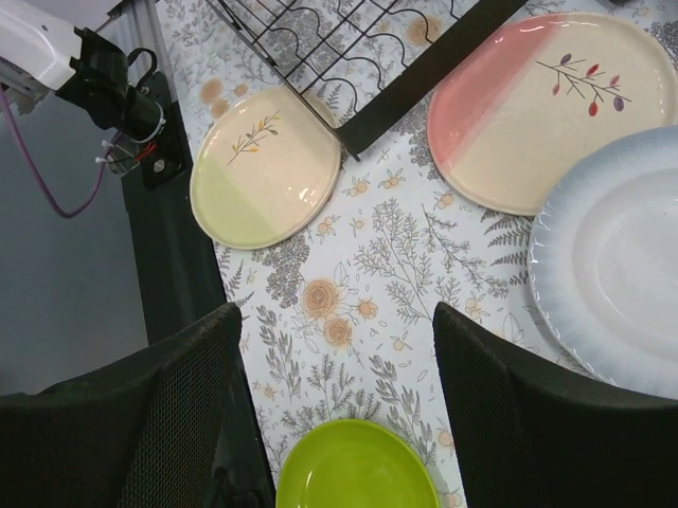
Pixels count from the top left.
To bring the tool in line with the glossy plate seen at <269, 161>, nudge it left.
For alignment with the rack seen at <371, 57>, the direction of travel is right.
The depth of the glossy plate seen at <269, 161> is twenty inches.
